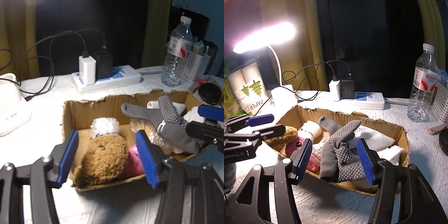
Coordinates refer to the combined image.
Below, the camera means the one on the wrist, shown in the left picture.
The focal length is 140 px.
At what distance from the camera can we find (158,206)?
15.6 cm

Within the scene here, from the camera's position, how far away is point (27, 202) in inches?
5.08

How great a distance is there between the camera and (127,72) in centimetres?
37.5

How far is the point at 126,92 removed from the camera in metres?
0.343

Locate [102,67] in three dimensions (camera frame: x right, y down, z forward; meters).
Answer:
(-0.022, -0.104, 0.308)

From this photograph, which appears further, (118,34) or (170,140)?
(118,34)

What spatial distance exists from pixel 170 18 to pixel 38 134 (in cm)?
174.6

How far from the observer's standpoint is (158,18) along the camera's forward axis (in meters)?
0.746

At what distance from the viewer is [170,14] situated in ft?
3.887

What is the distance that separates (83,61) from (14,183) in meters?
0.266

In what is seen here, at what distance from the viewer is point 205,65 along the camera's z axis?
1.372 feet

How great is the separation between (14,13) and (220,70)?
233.3 centimetres

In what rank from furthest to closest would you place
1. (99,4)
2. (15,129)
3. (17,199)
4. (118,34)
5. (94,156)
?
1. (118,34)
2. (99,4)
3. (15,129)
4. (94,156)
5. (17,199)

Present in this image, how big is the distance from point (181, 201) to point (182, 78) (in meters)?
0.501

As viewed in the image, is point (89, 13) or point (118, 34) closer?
point (89, 13)

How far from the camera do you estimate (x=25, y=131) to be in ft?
0.702

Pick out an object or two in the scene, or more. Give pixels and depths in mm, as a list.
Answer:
- brown plush toy (105, 161): 127 mm
- cardboard box (98, 106): 216 mm

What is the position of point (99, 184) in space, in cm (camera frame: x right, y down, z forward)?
(-1.1, 7.0, 11.7)
